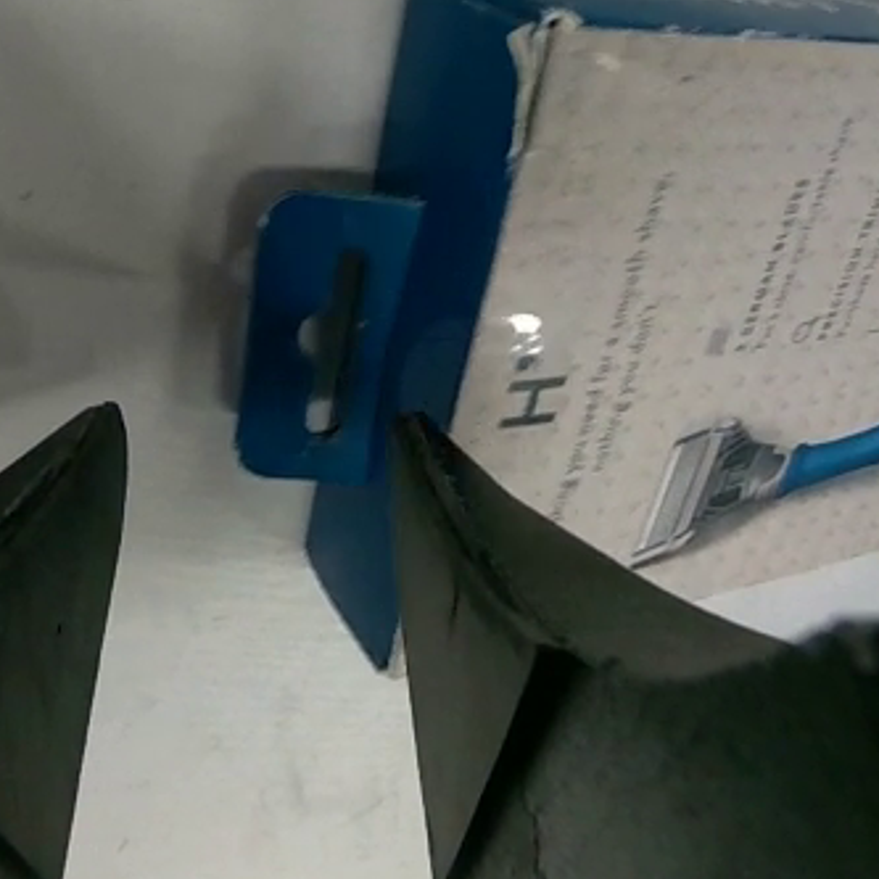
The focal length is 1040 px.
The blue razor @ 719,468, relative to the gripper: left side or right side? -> right
